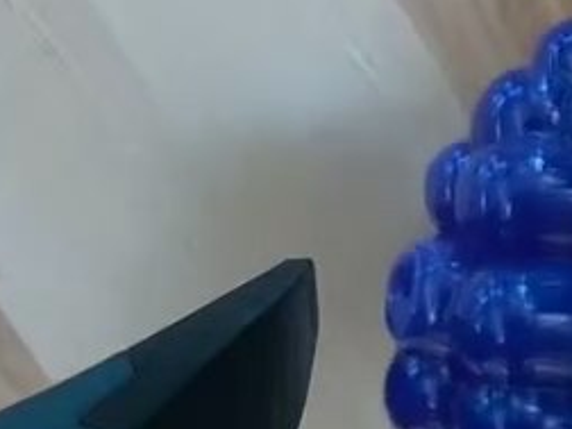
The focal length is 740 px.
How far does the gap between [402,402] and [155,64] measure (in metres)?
0.069

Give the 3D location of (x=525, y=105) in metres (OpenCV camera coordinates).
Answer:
(0.030, -0.014, 0.088)

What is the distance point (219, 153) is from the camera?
128mm

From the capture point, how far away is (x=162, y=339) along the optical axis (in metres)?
0.084

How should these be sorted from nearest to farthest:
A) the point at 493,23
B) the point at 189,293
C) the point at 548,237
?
1. the point at 548,237
2. the point at 493,23
3. the point at 189,293

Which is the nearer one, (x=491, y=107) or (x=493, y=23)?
(x=491, y=107)

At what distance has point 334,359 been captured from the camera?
0.426ft

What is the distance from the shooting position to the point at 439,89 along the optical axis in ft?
0.381

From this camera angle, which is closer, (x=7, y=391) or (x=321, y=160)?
(x=321, y=160)

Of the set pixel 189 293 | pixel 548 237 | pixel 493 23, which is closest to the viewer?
pixel 548 237

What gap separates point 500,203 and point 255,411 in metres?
0.037

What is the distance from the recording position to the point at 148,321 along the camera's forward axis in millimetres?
137

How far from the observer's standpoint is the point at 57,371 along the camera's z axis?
0.143 metres

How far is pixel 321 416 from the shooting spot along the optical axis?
5.22 inches

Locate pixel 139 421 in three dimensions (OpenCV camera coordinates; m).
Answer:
(-0.012, 0.017, 0.067)

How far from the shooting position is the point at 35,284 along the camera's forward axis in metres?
0.141

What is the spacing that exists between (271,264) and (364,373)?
0.025 metres

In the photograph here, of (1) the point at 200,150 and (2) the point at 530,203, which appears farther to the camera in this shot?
(1) the point at 200,150

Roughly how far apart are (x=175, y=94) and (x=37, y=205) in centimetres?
3.1

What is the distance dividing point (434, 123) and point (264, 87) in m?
0.029

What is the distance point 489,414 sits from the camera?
8.1 cm

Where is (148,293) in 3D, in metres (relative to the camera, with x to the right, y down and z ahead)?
(-0.022, 0.013, 0.136)

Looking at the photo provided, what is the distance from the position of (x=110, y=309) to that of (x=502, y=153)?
8.0 centimetres
